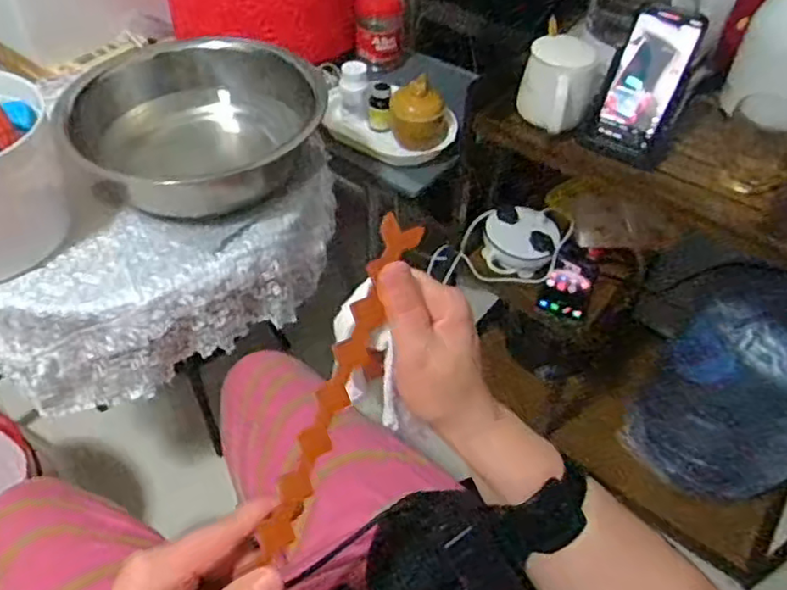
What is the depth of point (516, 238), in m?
1.07
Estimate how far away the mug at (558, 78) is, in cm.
83.7
